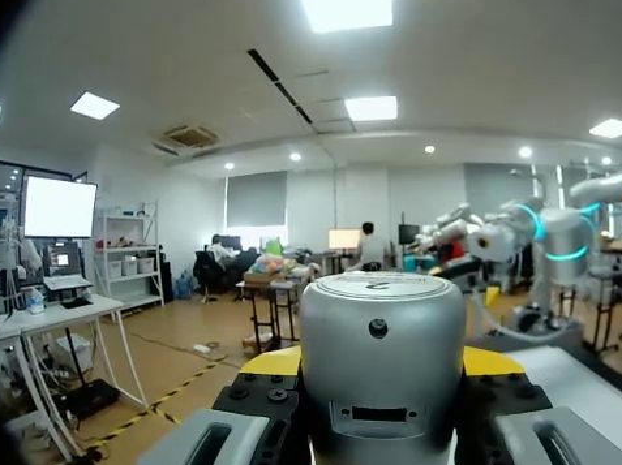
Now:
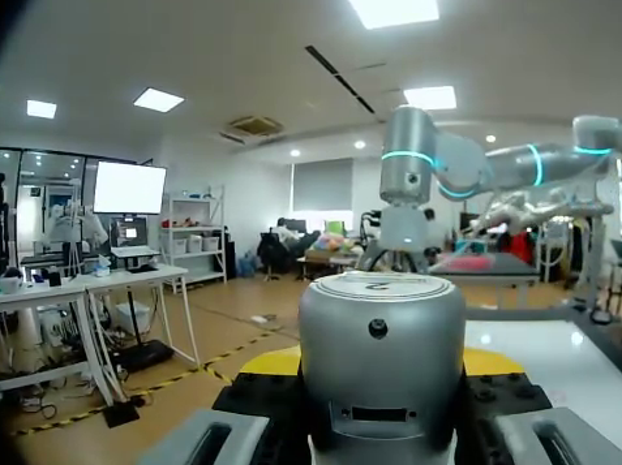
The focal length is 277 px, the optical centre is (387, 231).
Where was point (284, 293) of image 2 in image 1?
[225, 316]
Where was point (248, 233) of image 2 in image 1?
[183, 252]
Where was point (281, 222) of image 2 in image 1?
[215, 239]
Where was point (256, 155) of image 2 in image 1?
[189, 168]
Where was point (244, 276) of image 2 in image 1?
[181, 299]
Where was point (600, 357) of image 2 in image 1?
[600, 382]
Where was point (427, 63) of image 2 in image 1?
[372, 71]
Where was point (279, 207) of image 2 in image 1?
[213, 224]
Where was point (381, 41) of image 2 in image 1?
[327, 46]
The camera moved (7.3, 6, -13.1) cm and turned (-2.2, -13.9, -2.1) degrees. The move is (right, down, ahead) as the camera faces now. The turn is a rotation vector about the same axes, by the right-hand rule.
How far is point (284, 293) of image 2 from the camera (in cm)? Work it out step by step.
Same point in image 1: (225, 316)
Lens distortion: too large to triangulate
Depth ≈ 379.4 cm
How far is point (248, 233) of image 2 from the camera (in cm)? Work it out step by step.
Same point in image 1: (183, 252)
Lens distortion: too large to triangulate
Depth ≈ 507.8 cm
